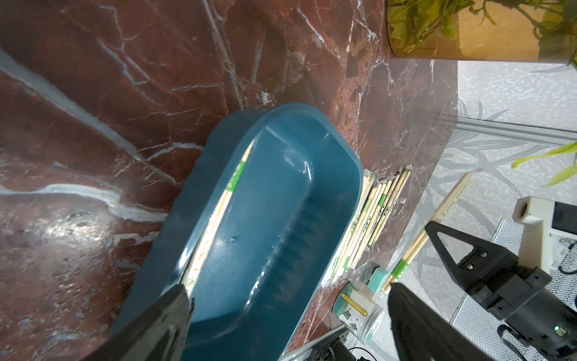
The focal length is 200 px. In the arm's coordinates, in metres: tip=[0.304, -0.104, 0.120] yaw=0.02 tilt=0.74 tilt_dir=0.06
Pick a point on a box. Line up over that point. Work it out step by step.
Box: pixel (280, 219)
Spot straight below the gripper: (200, 200)
Gap right in the picture ≈ 0.080 m
Gap up in the picture ≈ -0.053 m
Picture right, in the arm's axes = (cos(yaw), sin(yaw)) = (cos(0.02), sin(0.02)) = (1.000, 0.020)
Picture up, in the arm's axes = (-sin(yaw), cos(yaw)) = (-0.020, 1.000)
Move = gap right * picture right + gap up * picture up = 0.080 * (1.000, 0.020) + (-0.053) * (-0.020, 1.000) = (0.081, -0.051) m
Goal = tip + move = (0.304, -0.104) + (0.081, -0.051) = (0.385, -0.155) m
Length of the move = sqrt(0.081^2 + (-0.051)^2) = 0.096 m
Lined up already (within 0.02 m)? 0.096 >= 0.02, so no
